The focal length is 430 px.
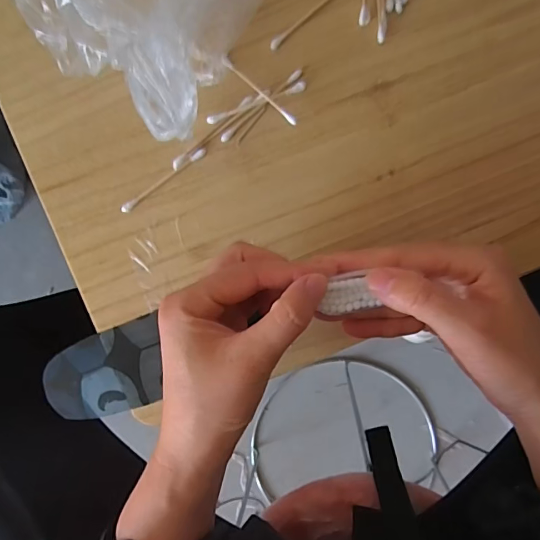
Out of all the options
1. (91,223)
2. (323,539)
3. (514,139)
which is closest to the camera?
(514,139)

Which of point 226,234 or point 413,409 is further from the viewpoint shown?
point 413,409

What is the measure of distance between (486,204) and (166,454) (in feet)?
0.830

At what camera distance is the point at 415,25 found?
0.292 metres

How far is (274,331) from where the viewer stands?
0.207 metres

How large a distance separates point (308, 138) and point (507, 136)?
136mm

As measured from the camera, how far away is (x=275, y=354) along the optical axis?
0.207m

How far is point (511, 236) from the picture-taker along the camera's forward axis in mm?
288

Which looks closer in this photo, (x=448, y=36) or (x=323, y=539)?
(x=448, y=36)

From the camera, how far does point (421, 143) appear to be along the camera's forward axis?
0.291m

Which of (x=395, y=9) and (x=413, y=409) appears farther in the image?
(x=413, y=409)

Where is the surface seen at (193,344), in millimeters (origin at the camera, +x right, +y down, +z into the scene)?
(-38, 37, 215)

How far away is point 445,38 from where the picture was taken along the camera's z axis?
29.0 cm

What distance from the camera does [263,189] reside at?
304 millimetres

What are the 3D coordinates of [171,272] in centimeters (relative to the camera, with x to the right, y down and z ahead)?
(-7.1, 0.2, 31.3)

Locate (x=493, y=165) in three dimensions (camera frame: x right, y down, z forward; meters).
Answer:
(0.153, -0.072, 0.287)

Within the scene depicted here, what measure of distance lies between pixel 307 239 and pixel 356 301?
8.7 cm

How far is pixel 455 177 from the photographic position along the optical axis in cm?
28.9

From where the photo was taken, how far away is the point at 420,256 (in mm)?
222

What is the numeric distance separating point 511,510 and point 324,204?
0.214 meters

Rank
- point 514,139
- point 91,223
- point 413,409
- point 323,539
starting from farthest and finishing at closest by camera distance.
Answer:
point 413,409 → point 323,539 → point 91,223 → point 514,139

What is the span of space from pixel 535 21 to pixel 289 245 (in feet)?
0.733

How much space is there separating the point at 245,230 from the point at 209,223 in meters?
0.026
